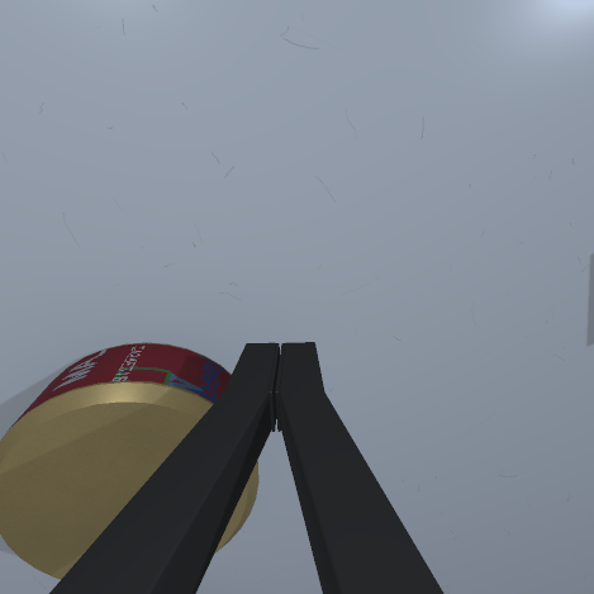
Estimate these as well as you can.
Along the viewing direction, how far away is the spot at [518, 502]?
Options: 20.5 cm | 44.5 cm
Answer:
20.5 cm
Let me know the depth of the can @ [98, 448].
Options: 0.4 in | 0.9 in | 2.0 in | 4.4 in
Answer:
4.4 in
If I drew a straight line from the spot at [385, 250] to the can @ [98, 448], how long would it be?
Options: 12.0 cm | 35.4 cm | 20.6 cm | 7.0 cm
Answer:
12.0 cm
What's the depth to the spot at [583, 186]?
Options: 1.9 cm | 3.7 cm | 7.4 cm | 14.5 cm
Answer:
14.5 cm
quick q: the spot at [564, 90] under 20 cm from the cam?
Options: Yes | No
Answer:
Yes
